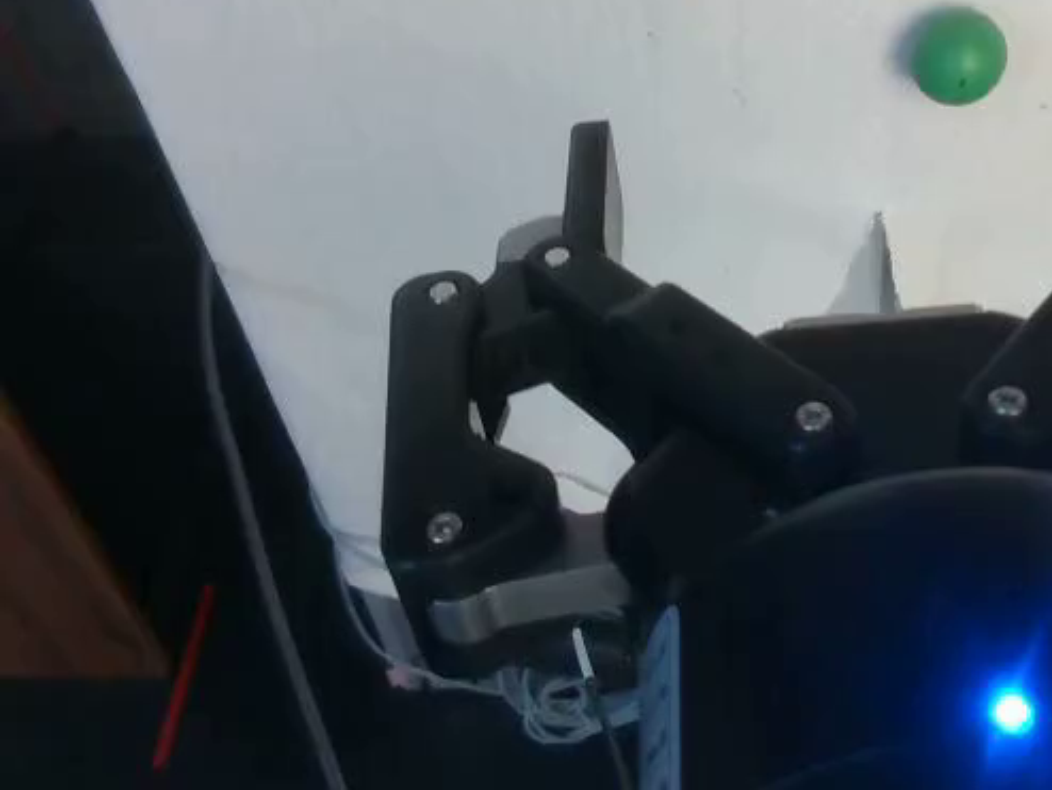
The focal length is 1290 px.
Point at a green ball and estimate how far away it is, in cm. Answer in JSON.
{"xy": [963, 50], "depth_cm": 58.2}
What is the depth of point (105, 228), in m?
1.559
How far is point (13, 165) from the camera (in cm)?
161.8
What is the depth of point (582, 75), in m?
0.638
